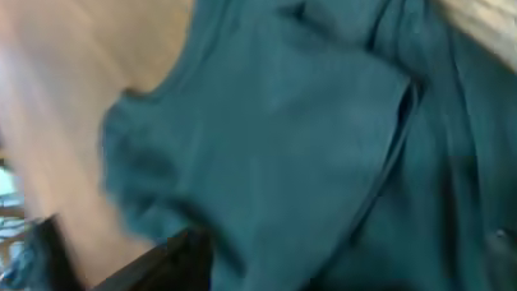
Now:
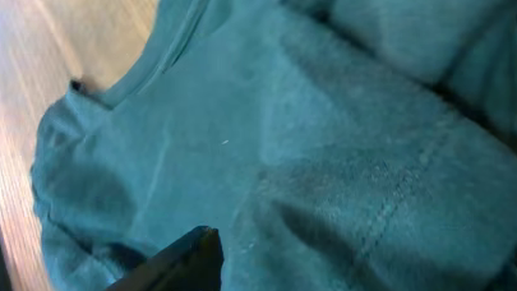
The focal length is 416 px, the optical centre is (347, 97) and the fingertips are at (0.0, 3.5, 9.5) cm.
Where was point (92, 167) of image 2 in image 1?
[145, 149]
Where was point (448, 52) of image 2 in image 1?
[369, 24]
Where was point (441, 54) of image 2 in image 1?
[365, 25]
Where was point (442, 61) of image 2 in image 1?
[366, 30]
